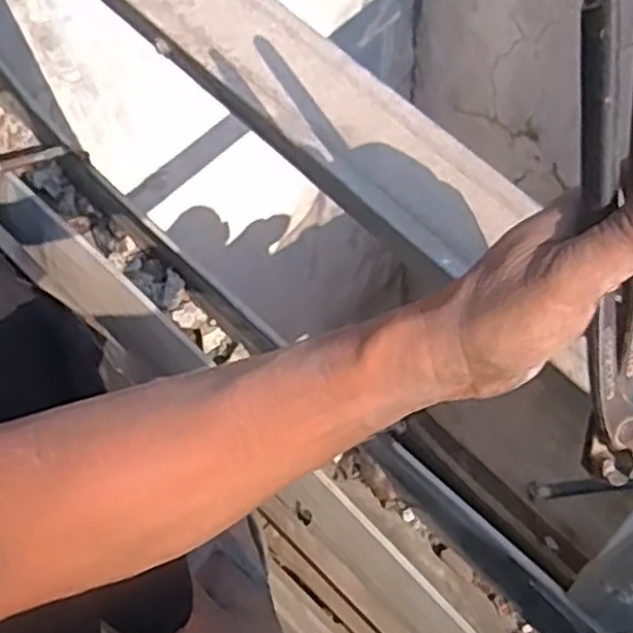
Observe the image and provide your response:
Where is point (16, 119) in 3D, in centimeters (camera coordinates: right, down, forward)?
(-43.5, -28.3, 119.8)

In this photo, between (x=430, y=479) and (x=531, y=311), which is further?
(x=430, y=479)

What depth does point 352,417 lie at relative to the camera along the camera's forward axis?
0.339 metres

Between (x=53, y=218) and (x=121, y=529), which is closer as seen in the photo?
(x=121, y=529)

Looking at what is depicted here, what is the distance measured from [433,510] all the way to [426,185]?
0.524m

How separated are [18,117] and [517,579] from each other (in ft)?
3.121

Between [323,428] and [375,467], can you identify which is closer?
[323,428]

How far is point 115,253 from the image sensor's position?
1.100 meters

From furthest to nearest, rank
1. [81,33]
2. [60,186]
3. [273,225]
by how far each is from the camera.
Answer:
1. [273,225]
2. [81,33]
3. [60,186]

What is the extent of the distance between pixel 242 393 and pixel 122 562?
99 mm

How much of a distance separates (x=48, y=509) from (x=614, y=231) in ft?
0.855

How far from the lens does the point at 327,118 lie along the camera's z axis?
53.5 centimetres

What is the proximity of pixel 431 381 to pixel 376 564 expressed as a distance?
54.0 centimetres

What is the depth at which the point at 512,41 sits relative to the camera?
1.794 m

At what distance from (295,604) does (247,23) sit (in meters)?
0.494

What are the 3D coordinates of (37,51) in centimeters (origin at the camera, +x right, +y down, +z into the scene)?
(-42.4, -40.2, 126.6)

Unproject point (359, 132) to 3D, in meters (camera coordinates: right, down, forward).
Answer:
(0.030, -0.121, 0.527)

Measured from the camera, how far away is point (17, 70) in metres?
1.237

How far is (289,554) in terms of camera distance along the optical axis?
32.08 inches

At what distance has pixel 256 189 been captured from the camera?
191.6 centimetres

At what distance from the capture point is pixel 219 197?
6.002 ft

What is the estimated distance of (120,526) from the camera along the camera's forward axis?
0.347 meters

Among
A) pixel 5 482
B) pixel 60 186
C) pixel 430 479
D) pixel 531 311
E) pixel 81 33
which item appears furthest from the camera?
pixel 81 33
